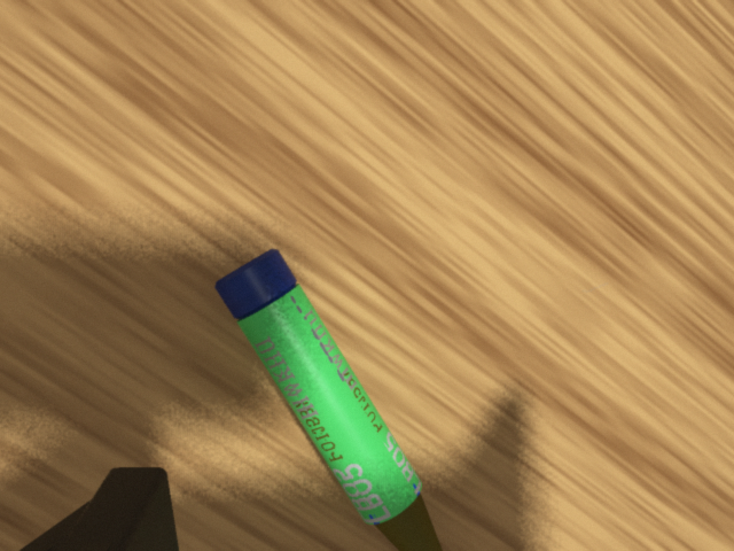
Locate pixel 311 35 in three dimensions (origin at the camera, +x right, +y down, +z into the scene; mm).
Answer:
(-14, -62, 180)

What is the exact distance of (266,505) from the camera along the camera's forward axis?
182 millimetres

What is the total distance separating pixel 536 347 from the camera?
19.4cm

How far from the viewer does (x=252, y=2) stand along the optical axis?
177 mm

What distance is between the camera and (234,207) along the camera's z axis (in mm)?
178

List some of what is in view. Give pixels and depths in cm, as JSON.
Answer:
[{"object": "marker", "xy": [328, 400], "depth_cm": 16.6}]

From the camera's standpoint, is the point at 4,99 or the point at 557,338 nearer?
the point at 4,99

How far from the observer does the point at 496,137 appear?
19.0 cm

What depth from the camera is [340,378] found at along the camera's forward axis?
168mm

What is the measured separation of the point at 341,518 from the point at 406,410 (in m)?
0.033

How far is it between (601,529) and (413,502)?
65 mm

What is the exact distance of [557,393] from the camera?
19.6 cm

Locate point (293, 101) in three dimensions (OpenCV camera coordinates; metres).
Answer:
(-0.019, -0.045, 0.180)

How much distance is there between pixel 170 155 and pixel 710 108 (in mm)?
156

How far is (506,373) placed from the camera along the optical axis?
19.3 cm

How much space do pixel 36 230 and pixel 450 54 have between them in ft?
0.375
